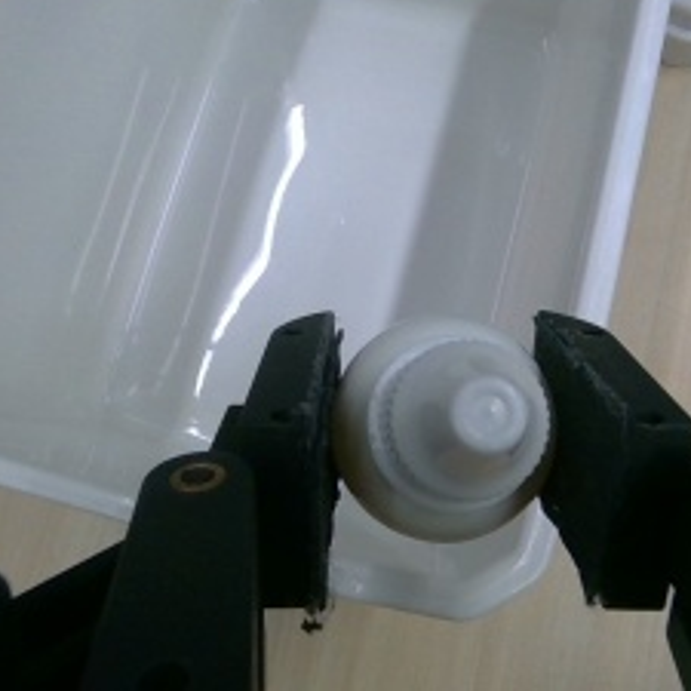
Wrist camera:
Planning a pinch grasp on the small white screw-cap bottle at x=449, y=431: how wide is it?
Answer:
Somewhere near 2.8 cm.
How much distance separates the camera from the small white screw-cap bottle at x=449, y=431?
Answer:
The small white screw-cap bottle at x=449, y=431 sits about 8.0 cm away.
